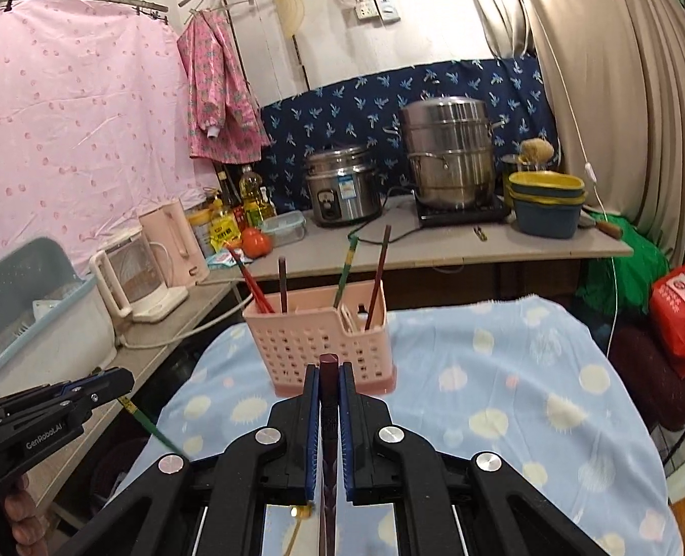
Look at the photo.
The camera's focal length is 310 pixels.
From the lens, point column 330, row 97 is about 43.4 in away.
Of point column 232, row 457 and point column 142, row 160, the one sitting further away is point column 142, row 160.
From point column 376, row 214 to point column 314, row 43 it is 33.1 in.
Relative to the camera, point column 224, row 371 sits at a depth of 20.6 in.
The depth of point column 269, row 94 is 48.5 in.
